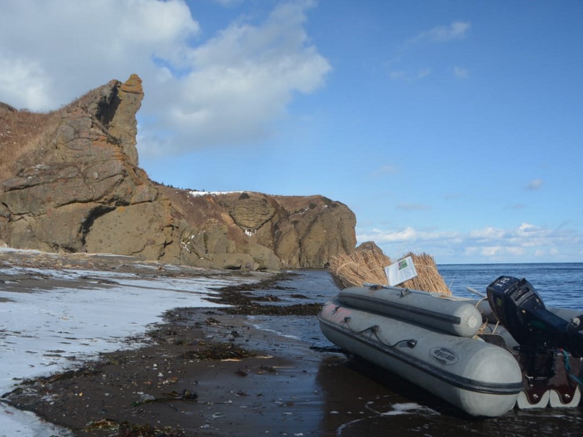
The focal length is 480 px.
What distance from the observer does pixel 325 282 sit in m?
28.2

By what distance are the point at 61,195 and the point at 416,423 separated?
20034mm

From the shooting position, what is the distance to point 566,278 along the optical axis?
37965 millimetres

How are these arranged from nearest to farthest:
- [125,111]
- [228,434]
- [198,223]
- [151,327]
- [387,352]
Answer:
[228,434] < [387,352] < [151,327] < [125,111] < [198,223]

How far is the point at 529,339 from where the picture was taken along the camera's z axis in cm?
424

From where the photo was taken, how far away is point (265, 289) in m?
19.1

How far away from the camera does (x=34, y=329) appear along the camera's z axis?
538 centimetres

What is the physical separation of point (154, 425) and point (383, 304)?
116 inches

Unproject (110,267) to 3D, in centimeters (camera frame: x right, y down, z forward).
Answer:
(-586, 160, 1553)

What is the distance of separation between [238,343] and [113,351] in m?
1.85

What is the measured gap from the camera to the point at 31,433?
9.39 ft

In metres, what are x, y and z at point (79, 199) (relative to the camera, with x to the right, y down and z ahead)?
(-9.22, -0.82, 20.81)

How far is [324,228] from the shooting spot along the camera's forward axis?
216 feet

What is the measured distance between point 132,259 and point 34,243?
3.92m

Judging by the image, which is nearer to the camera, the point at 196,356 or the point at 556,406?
the point at 556,406

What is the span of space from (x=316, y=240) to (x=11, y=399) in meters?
62.3

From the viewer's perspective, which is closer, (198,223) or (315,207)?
(198,223)

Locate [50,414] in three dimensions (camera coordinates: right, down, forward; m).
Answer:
(-1.63, 1.33, 3.23)

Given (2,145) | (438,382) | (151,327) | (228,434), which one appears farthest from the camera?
(2,145)

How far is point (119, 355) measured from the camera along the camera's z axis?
500 cm

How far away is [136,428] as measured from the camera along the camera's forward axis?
311 centimetres

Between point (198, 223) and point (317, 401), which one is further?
point (198, 223)

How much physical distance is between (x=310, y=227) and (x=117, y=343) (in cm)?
6061
